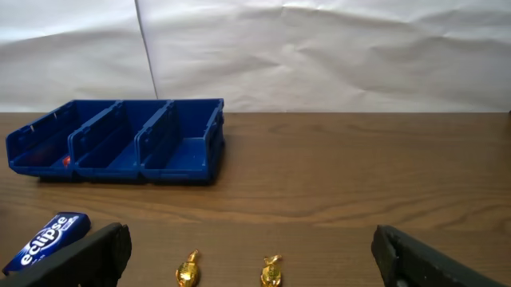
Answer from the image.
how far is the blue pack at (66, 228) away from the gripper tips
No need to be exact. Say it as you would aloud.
thirty centimetres
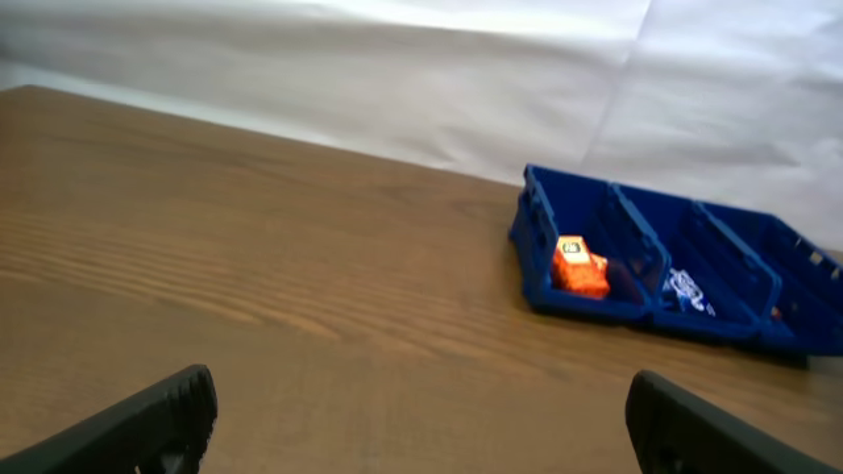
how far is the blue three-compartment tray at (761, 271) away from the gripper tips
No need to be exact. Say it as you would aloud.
forty-one centimetres
